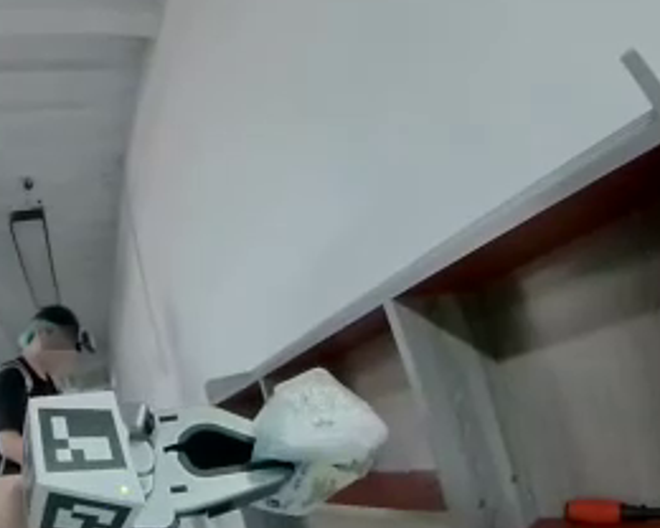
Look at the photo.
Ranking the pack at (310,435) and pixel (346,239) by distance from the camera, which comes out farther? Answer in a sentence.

Out of the pack at (310,435) and pixel (346,239), the one further from the camera is pixel (346,239).

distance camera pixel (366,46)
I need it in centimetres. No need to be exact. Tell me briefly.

The distance between the lens and pixel (366,46) is 56cm.

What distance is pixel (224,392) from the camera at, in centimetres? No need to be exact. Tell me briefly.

In this image, the depth of pixel (224,392) is roughly 80cm.

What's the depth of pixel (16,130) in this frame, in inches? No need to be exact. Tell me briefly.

In this image, the depth of pixel (16,130) is roughly 64in.

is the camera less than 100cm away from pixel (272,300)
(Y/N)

Y

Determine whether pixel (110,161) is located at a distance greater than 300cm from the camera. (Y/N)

N

